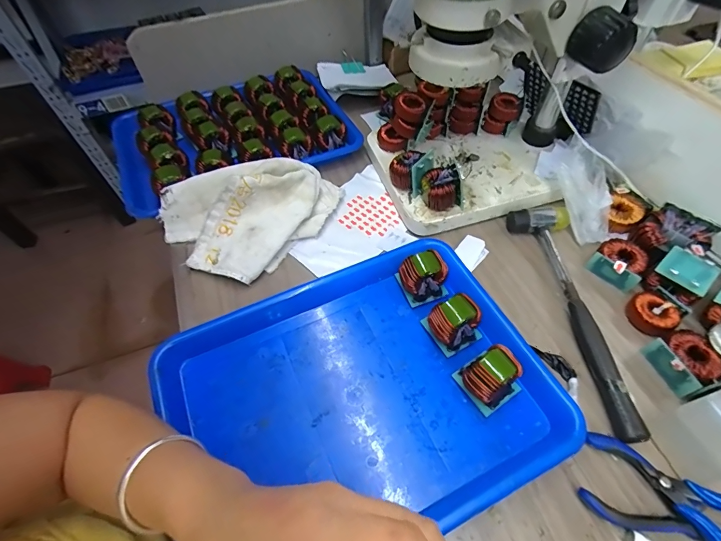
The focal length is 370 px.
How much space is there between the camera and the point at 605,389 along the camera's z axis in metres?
0.341

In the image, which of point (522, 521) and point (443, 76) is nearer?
point (522, 521)

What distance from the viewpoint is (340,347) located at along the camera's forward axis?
15.18 inches

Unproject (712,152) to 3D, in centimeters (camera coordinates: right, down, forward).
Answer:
(38.4, -12.8, 40.8)

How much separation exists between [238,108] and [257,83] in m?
0.073

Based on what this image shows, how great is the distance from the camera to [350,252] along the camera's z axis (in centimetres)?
46.5

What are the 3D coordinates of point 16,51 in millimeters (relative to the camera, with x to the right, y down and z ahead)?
(-1033, -657, 1123)

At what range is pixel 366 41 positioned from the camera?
65.9cm

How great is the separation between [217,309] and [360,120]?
40.9cm

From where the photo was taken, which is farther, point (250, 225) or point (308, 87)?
point (308, 87)

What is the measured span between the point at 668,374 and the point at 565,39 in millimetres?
346

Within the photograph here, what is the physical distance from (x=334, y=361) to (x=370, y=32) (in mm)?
574

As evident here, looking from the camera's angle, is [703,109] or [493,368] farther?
[703,109]

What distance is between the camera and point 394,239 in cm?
47.3

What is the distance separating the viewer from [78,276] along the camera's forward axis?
1.487m

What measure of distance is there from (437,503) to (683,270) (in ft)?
1.095

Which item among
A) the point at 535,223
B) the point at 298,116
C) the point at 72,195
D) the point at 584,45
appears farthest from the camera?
the point at 72,195

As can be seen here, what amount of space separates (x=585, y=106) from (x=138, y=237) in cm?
152.4

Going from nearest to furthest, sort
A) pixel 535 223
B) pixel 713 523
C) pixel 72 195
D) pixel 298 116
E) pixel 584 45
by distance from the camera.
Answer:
pixel 713 523, pixel 584 45, pixel 535 223, pixel 298 116, pixel 72 195

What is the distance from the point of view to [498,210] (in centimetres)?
47.3

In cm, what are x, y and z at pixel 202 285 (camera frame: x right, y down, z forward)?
(-18.7, 1.7, 44.3)

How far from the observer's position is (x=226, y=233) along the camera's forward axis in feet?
1.503

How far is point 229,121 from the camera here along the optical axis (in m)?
0.554
